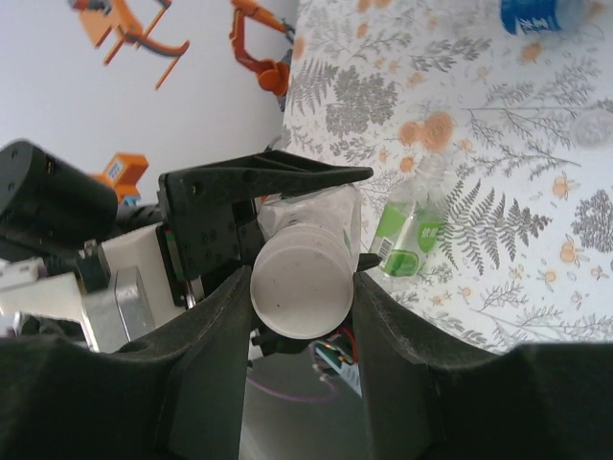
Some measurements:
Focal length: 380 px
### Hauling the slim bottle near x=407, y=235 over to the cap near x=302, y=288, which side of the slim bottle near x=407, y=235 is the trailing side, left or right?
right

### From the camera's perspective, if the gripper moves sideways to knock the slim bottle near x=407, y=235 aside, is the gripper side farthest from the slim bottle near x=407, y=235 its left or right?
left

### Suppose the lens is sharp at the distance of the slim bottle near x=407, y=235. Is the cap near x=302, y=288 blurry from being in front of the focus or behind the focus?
in front of the focus

